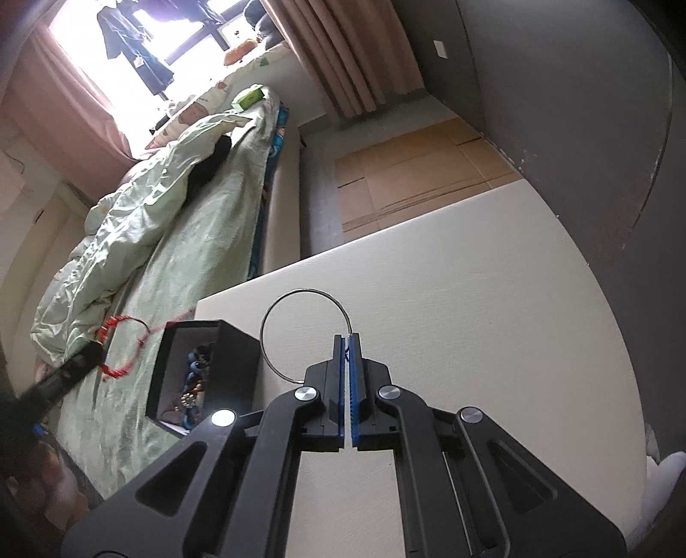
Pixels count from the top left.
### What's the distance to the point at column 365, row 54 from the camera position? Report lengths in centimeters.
Estimated at 103.6 centimeters.

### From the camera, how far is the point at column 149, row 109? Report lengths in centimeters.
162.7 centimeters, roughly.

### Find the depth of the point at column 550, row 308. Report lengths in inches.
Close to 6.1 inches.

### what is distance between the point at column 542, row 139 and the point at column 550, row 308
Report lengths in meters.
About 0.686 meters.

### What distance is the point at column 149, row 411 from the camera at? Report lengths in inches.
The depth is 7.7 inches.

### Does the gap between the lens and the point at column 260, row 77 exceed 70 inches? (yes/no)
no

